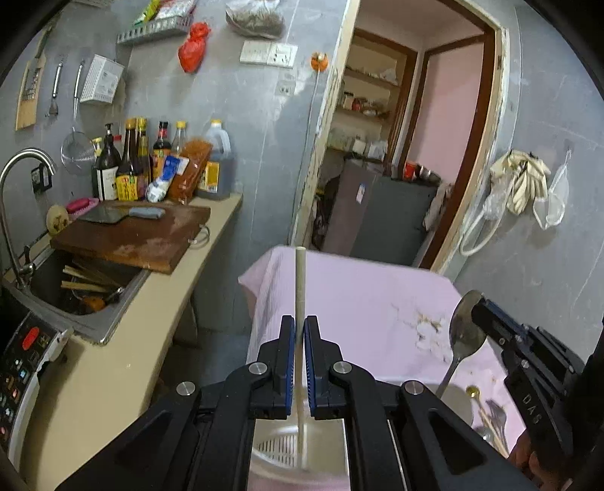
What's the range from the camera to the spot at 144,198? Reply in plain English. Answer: The distance from the camera to the spot at 144,198 is 57.9 cm.
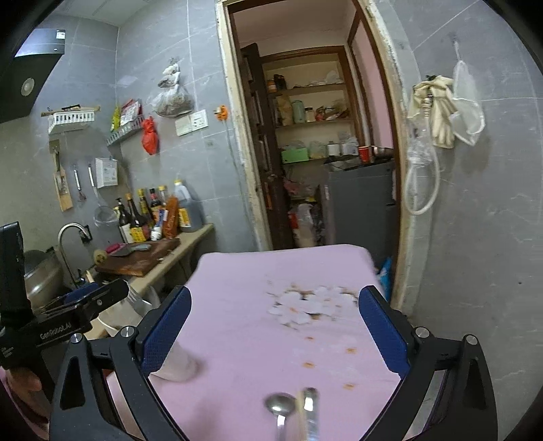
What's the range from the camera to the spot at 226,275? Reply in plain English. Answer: The distance from the camera to the spot at 226,275 is 54.3 cm.
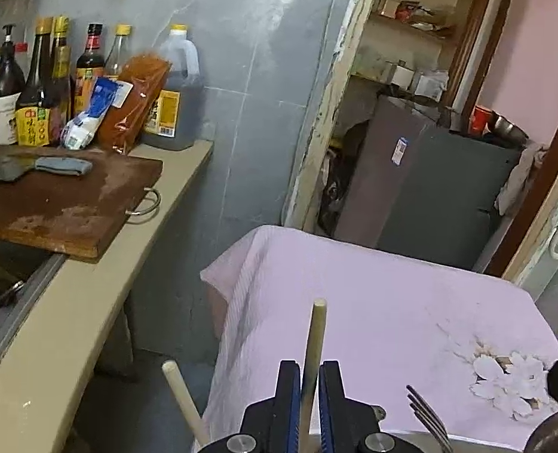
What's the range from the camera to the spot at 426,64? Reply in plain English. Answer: The distance from the camera to the spot at 426,64 is 191.9 cm.
